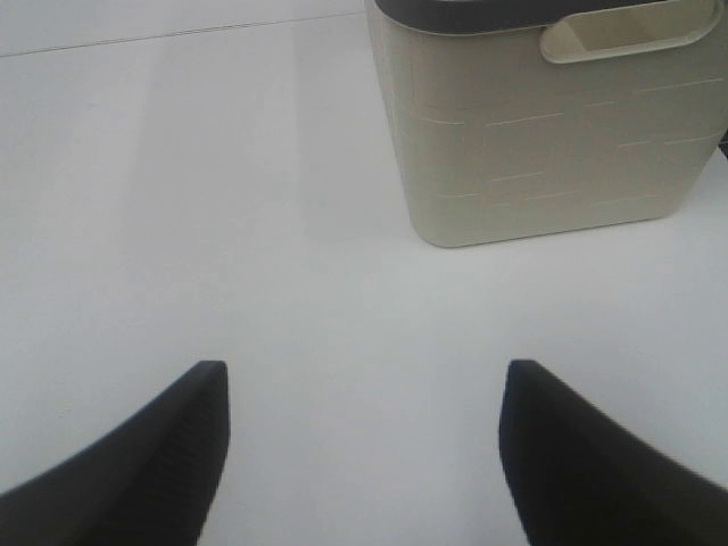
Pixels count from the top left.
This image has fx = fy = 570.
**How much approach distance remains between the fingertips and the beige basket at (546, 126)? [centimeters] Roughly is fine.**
24

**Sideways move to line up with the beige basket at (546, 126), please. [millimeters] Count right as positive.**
114

